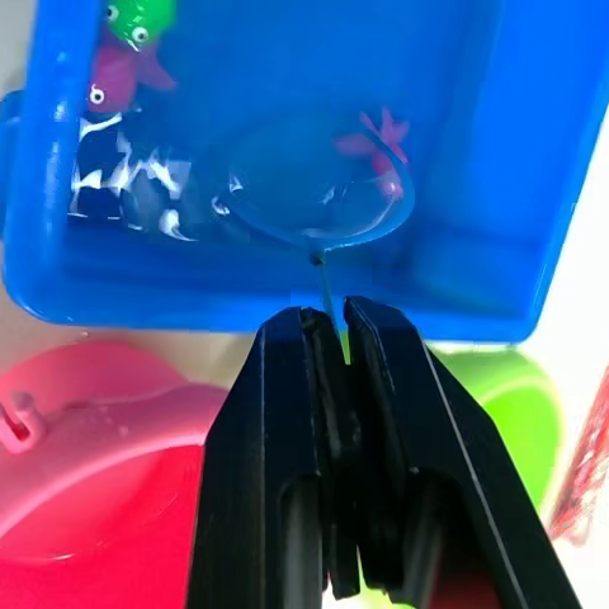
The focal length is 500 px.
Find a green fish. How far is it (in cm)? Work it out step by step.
Pixel: (136, 22)
Edges: (108, 25), (169, 25)
Apparent size = 169 − 108 = 61 px
Physical size ≈ 1.8 cm
Depth = focal length × physical size / apparent size = 500 × 1.8 / 61 = 14.8 cm
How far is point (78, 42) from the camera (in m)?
0.10
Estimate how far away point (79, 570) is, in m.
0.18
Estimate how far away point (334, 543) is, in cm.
6.2
